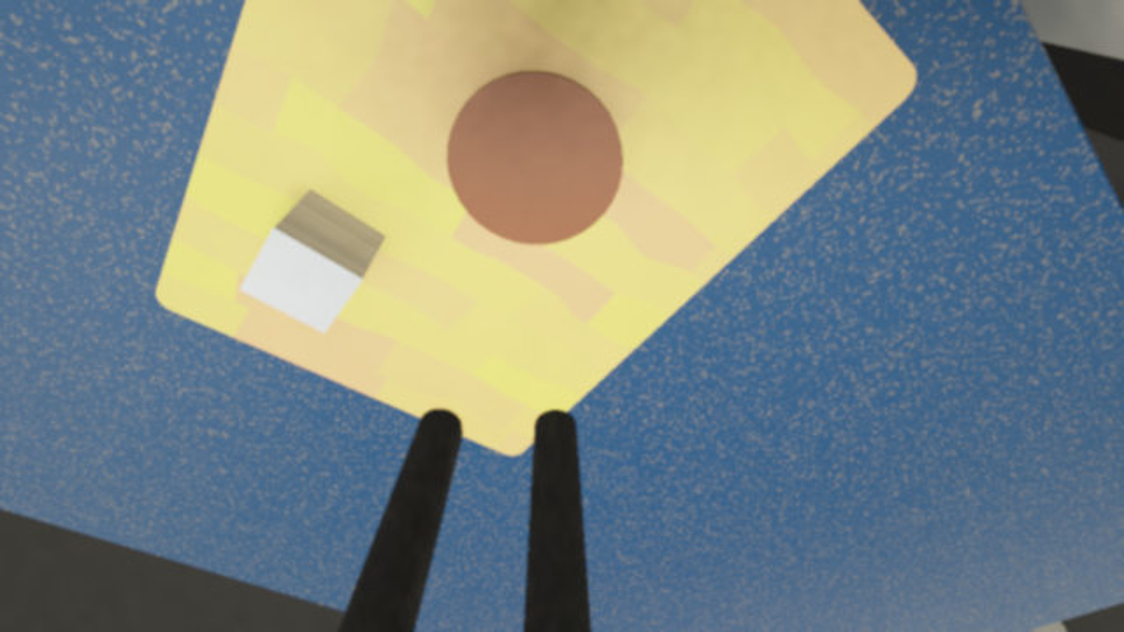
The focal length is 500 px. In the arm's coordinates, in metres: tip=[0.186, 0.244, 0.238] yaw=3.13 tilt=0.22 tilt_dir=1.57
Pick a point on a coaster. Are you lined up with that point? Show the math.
Coaster: at (534, 158)
Going straight down, the gripper lands at: (530, 136)
Error right in the picture ≈ 0.002 m
Error up in the picture ≈ -0.011 m
Picture right, in the arm's axes = (cos(yaw), sin(yaw)) = (cos(3.13), sin(3.13)) = (-1.000, 0.012)
Picture up, in the arm's axes = (-sin(yaw), cos(yaw)) = (-0.012, -1.000)
Move = error right · picture right + error up · picture up = 0.002 · (-1.000, 0.012) + (-0.011) · (-0.012, -1.000) = (-0.002, 0.011) m
Target = tip + move = (0.186, 0.244) + (-0.002, 0.011) = (0.184, 0.255) m
Length of the move = √((-0.002)² + 0.011²) = 0.011 m
Lined up (within 0.02 m)? 0.011 < 0.02, so yes
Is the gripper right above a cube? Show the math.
Cube: at (313, 260)
Going straight down, the gripper lands at: (530, 136)
Error right in the picture ≈ -0.105 m
Error up in the picture ≈ -0.049 m
Picture right, in the arm's axes = (cos(yaw), sin(yaw)) = (cos(3.13), sin(3.13)) = (-1.000, 0.012)
Picture up, in the arm's axes = (-sin(yaw), cos(yaw)) = (-0.012, -1.000)
Move = error right · picture right + error up · picture up = -0.105 · (-1.000, 0.012) + (-0.049) · (-0.012, -1.000) = (0.106, 0.048) m
Target = tip + move = (0.186, 0.244) + (0.106, 0.048) = (0.292, 0.292) m
Length of the move = √(0.106² + 0.048²) = 0.116 m
Lined up (within 0.02 m)? 0.116 ≥ 0.02, so no
